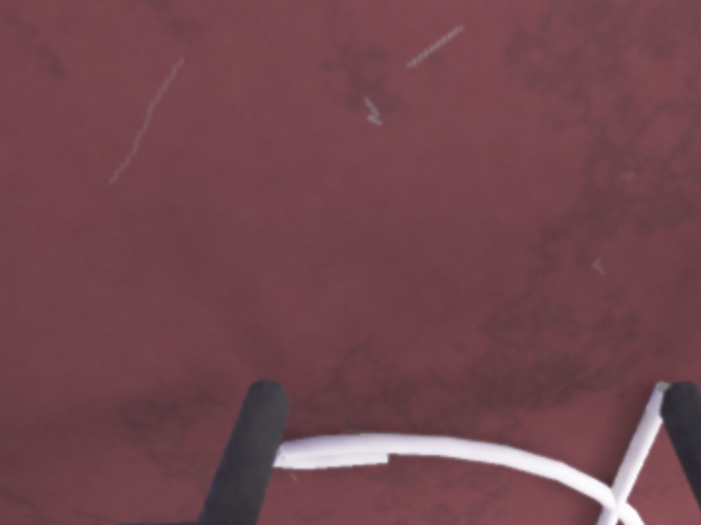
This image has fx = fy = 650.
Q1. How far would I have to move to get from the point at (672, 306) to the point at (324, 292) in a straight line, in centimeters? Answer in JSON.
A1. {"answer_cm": 7.8}

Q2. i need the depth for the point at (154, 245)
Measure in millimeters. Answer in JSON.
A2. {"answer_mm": 139}

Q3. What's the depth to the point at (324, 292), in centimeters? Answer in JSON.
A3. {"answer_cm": 14.3}

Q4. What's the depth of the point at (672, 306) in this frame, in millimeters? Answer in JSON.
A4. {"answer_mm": 138}

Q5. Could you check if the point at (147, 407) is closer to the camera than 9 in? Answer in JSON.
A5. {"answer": true}

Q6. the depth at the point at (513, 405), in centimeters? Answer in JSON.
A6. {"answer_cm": 15.7}

